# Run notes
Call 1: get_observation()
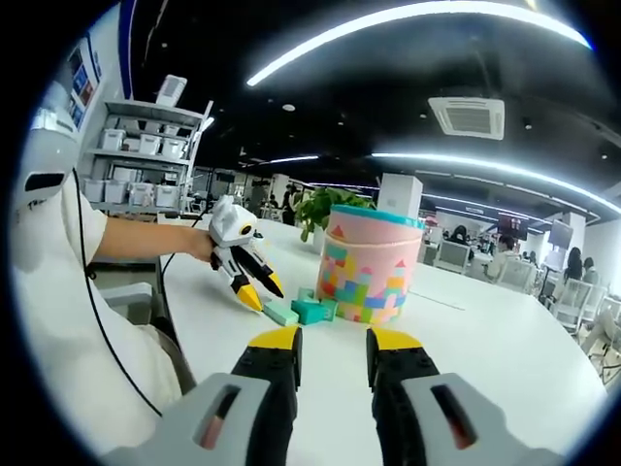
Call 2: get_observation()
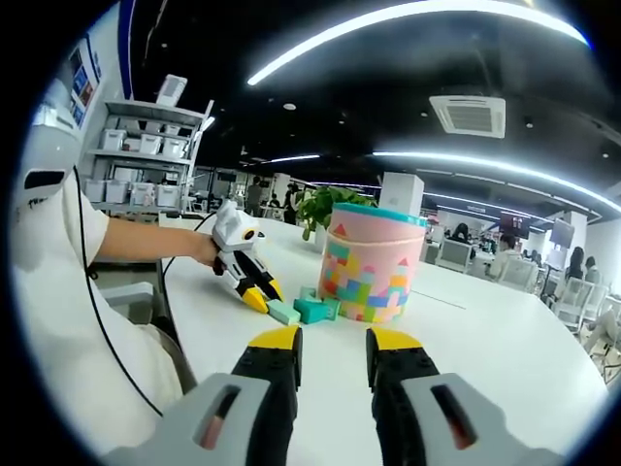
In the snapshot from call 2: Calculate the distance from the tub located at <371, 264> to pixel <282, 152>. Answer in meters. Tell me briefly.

The distance is about 5.585 m.

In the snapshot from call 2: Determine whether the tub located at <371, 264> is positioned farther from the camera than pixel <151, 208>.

No.

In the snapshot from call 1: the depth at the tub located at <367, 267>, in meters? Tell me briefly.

I'd say 0.339 m.

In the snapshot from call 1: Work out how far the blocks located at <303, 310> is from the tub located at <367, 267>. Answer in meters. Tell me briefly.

About 0.129 m apart.

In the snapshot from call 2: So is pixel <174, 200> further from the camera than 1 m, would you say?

Yes.

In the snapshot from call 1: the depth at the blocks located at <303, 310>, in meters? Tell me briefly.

The camera is 0.317 m from the blocks located at <303, 310>.

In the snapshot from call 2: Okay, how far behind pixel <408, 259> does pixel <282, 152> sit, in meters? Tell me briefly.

Pixel <282, 152> sits 4.887 m further back.

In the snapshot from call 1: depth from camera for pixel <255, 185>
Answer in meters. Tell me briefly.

About 5.302 m.

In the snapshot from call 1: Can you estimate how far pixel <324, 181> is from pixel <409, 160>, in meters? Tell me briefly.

Around 2.344 m.

